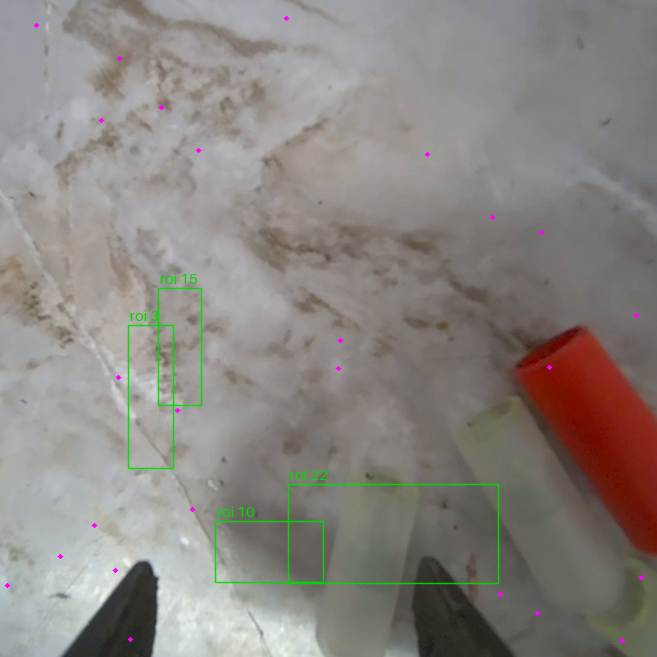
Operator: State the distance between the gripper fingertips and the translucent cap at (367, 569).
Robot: 0.022 m
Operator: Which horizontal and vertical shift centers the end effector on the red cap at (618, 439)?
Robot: 0.060 m to the right and 0.034 m up
